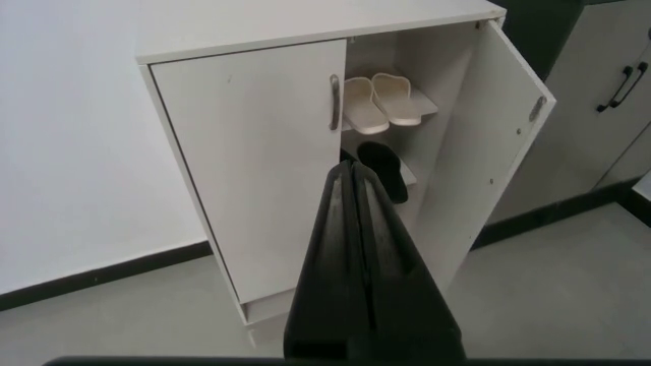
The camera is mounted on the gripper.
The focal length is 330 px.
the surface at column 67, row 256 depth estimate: 83.6 centimeters
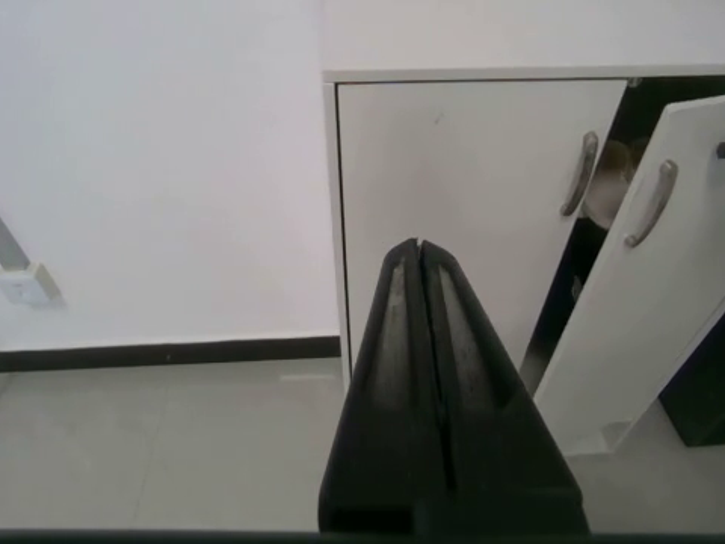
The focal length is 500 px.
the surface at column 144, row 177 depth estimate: 72.9 centimeters
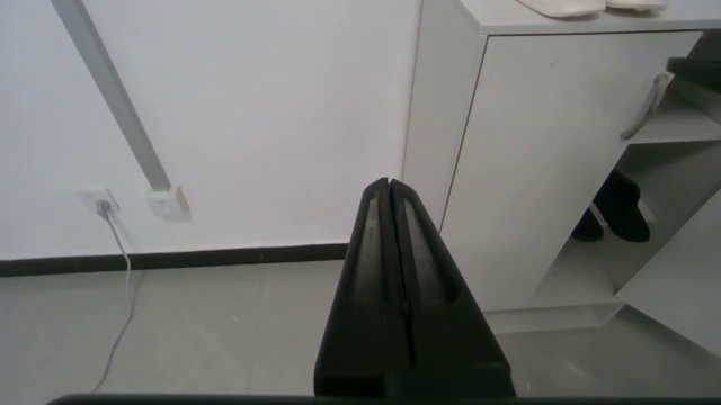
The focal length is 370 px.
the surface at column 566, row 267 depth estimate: 88.5 centimeters
